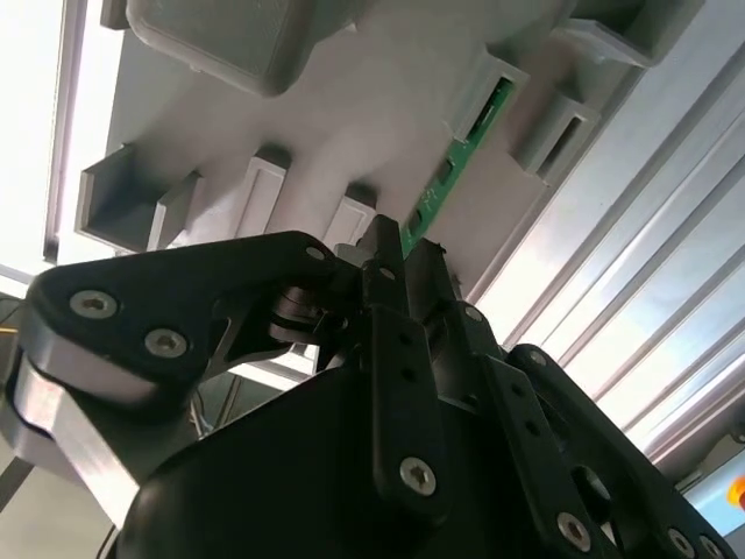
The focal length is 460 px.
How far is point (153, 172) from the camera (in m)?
0.235
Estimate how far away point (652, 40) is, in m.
0.166
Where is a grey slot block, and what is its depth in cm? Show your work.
Pixel: (554, 142)
Endpoints: (536, 126), (578, 152)
Apparent size = √((578 − 536)² + (152 − 126)²) = 49 px
True size ≈ 2.2 cm
Distance = focal length × true size ÷ apparent size = 460 × 2.2 ÷ 49 = 20.7 cm
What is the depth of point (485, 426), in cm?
8.8
